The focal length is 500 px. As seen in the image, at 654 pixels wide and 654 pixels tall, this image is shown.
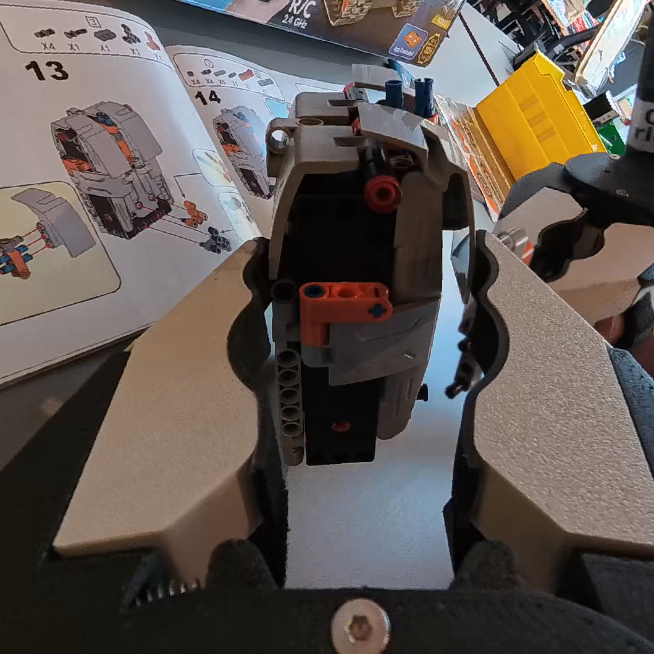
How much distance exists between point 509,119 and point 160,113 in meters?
0.554

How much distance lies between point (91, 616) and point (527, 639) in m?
0.047

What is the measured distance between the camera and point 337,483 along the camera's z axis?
0.704 feet

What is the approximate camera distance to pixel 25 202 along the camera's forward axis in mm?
161

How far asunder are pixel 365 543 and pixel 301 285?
0.133 metres

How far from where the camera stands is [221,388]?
0.288ft

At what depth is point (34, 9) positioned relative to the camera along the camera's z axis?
17.9cm

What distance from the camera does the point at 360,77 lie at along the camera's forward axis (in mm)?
140

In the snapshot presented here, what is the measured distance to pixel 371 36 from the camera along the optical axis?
35.3cm

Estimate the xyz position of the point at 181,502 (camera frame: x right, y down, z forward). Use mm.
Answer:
(-19, 23, 71)

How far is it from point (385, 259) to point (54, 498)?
0.271ft

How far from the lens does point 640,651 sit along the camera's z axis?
4.9 centimetres

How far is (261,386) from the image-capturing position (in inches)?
7.62

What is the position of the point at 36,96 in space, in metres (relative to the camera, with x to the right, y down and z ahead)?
(-0.096, -0.079, 0.172)

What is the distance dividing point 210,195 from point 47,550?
0.515ft

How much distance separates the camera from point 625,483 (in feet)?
0.218

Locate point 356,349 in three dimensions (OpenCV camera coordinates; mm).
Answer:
(9, 6, 138)
